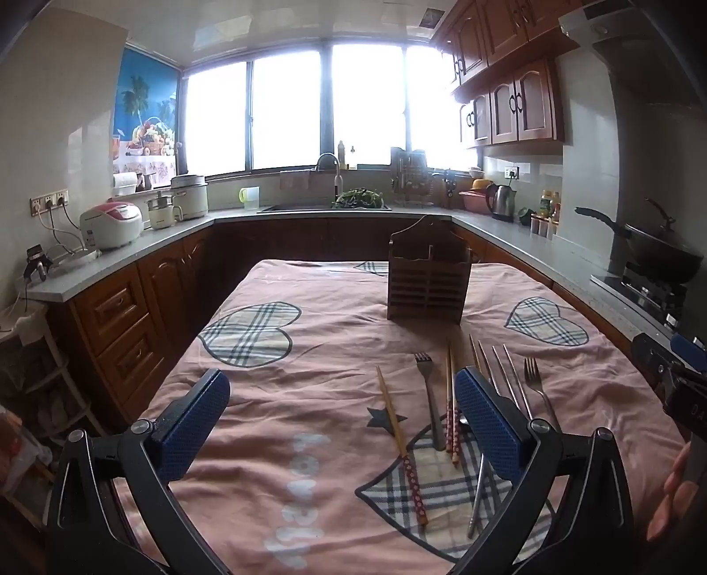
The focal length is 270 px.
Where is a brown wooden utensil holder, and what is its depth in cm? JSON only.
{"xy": [427, 277], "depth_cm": 45.3}
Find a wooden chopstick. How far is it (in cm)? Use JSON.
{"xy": [400, 442], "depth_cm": 24.8}
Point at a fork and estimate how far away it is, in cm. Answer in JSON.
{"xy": [430, 398], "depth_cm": 30.4}
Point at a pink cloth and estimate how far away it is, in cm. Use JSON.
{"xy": [309, 336], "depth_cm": 43.3}
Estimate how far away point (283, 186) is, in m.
1.939
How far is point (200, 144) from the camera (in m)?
1.995
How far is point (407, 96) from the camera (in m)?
1.792
